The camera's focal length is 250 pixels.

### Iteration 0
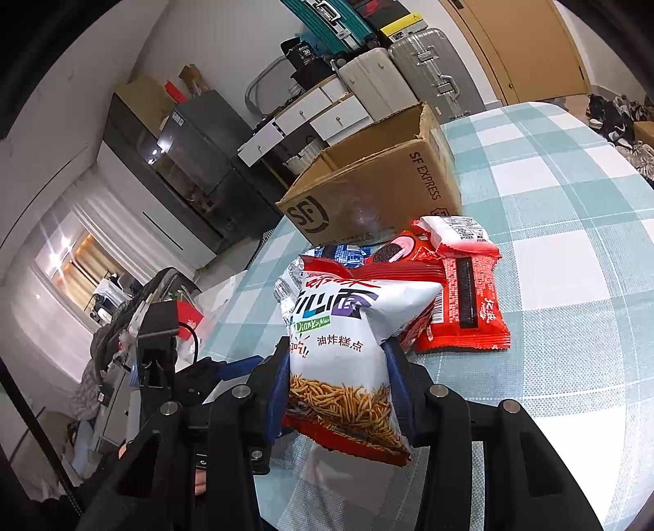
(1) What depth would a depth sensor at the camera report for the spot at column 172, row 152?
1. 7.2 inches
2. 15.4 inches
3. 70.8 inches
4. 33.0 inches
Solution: 3
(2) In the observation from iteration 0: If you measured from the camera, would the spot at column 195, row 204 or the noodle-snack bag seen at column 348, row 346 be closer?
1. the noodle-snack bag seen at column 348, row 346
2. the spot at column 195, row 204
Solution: 1

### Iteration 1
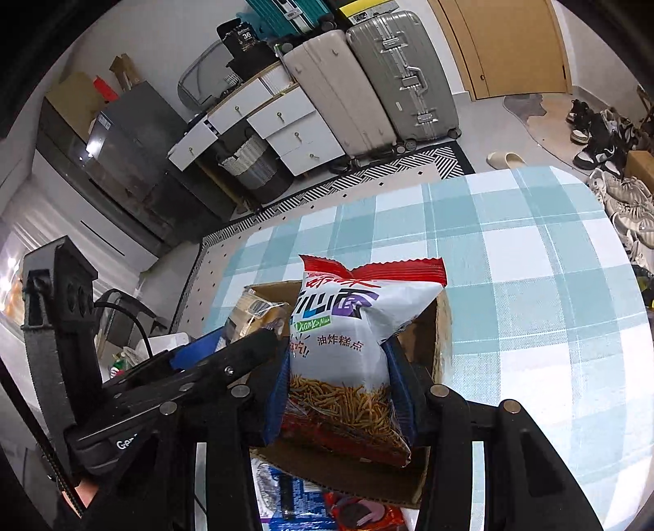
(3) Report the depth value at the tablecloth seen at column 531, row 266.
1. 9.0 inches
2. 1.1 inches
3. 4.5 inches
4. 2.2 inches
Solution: 1

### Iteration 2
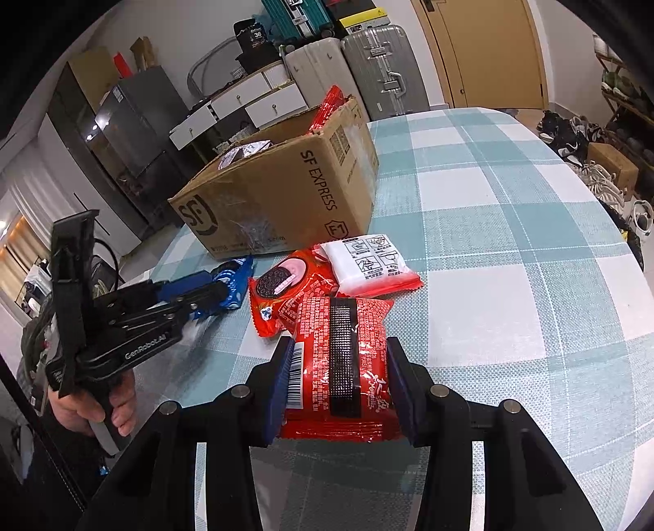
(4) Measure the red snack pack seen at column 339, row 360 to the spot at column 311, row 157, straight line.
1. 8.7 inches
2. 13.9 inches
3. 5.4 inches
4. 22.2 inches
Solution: 3
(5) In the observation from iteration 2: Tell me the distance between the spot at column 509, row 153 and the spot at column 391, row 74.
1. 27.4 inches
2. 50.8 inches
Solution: 2

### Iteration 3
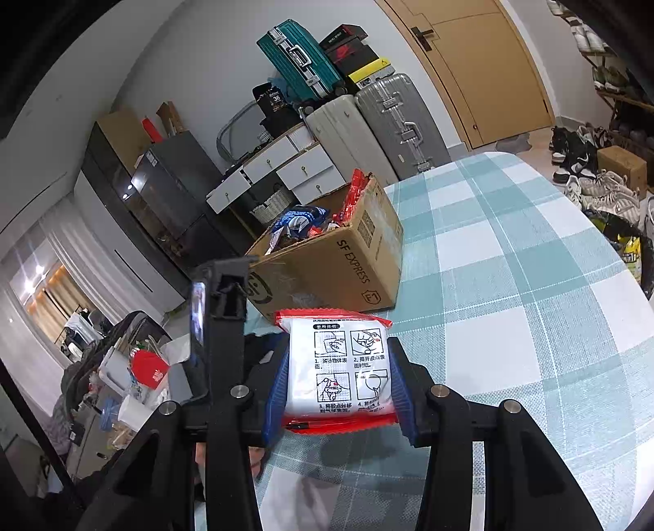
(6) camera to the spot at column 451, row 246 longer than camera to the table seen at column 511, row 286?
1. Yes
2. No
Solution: 1
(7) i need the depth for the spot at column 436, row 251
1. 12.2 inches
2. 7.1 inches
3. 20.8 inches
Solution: 1
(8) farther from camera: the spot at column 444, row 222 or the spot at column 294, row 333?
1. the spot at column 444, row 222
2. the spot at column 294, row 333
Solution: 1
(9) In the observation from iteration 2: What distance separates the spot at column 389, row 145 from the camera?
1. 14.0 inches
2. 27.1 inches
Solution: 1

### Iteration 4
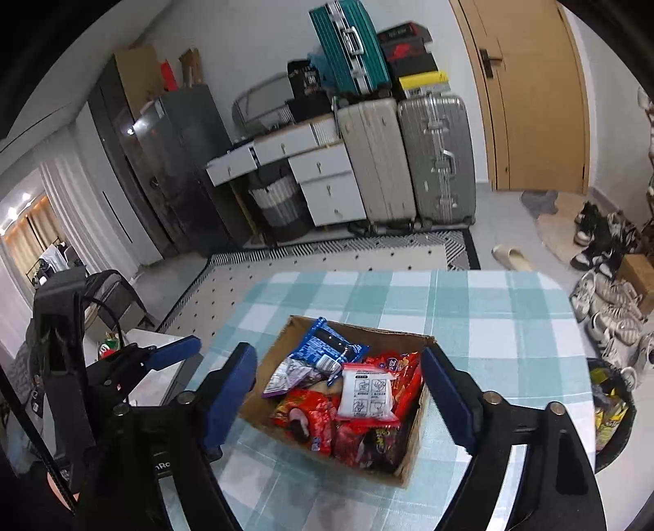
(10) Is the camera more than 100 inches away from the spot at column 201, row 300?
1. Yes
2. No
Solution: 2
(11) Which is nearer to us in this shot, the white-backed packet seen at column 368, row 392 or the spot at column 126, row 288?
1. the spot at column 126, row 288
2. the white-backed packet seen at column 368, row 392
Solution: 2
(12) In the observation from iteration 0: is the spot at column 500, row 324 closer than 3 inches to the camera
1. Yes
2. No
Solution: 2
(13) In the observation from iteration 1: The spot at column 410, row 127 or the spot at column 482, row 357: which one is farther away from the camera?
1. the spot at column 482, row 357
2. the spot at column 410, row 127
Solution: 2
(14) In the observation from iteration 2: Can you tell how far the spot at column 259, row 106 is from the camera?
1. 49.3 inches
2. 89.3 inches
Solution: 1
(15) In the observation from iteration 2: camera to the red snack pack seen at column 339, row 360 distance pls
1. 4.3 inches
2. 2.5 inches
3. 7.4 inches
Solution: 1
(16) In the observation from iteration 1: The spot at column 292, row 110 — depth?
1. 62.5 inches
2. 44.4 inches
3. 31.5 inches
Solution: 2
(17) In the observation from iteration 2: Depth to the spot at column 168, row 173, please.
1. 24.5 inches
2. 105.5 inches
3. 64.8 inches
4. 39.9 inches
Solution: 3
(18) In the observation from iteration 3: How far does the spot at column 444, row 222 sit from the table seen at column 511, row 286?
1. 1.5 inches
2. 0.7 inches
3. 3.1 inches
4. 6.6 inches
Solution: 4
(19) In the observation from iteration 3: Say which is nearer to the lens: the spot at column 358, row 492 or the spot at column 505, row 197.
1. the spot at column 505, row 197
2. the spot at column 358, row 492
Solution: 2
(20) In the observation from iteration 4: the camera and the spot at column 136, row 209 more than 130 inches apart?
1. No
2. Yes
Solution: 1
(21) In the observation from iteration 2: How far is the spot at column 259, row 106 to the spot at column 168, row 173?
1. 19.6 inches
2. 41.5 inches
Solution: 2
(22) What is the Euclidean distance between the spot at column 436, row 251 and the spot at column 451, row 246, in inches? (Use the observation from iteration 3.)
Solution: 0.9 inches.
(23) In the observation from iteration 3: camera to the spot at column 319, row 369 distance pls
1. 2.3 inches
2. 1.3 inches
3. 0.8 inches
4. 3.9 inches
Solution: 4
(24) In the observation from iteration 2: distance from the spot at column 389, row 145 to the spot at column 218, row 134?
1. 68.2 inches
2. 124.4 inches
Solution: 1
